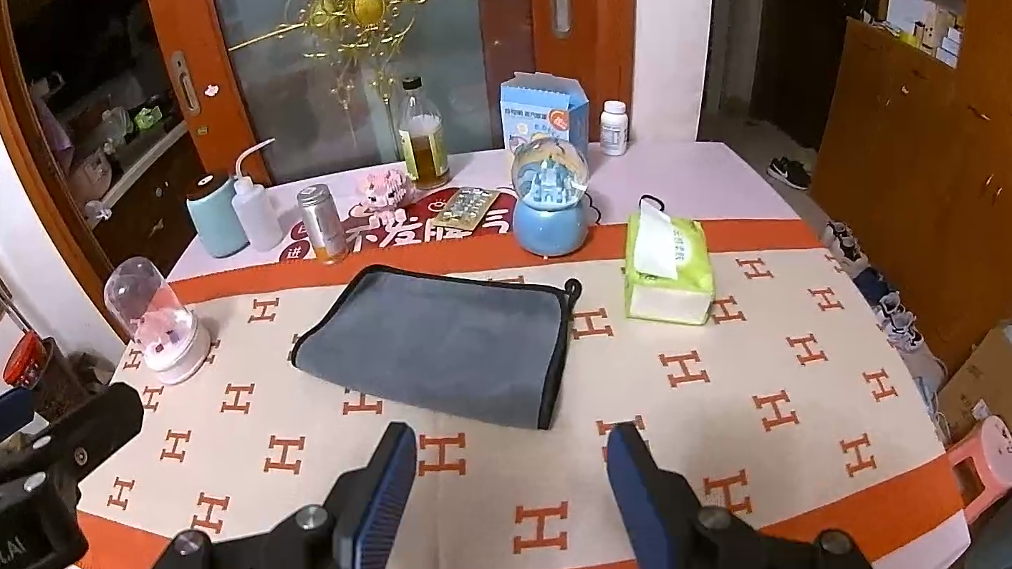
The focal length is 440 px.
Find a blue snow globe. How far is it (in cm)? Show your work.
Pixel: (551, 172)
Edges: (517, 197), (584, 196)
Size in the image = sqrt((584 - 517)^2 + (197 - 196)^2) = 67 px
Physical size: about 8.6 cm
Depth = focal length * physical size / size in the image = 440 * 8.6 / 67 = 56.5 cm
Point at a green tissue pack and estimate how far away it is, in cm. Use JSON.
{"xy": [670, 285], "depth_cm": 45.7}
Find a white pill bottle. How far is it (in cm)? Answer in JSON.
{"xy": [614, 121], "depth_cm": 73.1}
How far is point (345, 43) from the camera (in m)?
0.675
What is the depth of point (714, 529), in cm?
7.6
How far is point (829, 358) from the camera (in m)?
0.432
